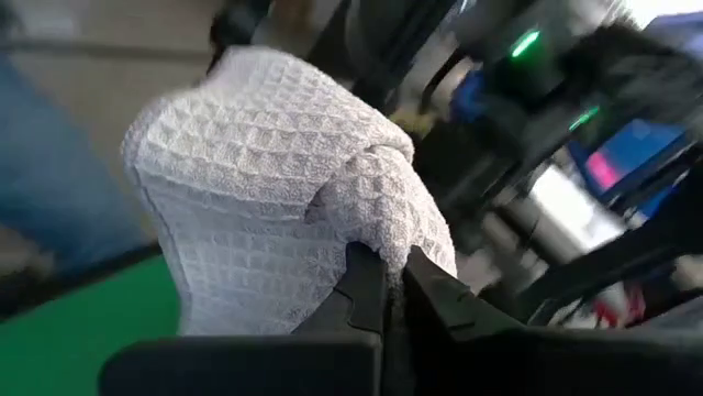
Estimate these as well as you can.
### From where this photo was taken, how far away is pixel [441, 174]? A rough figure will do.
around 24 centimeters

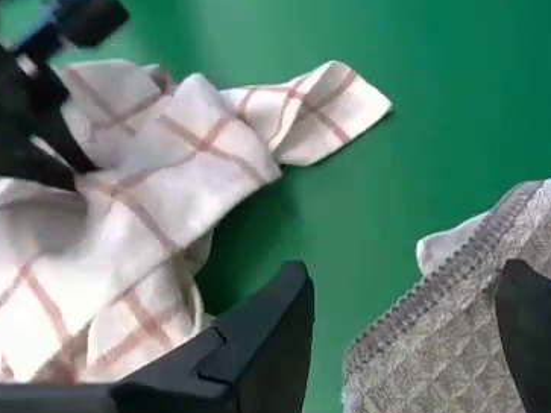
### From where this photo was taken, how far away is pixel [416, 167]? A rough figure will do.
around 32 centimeters

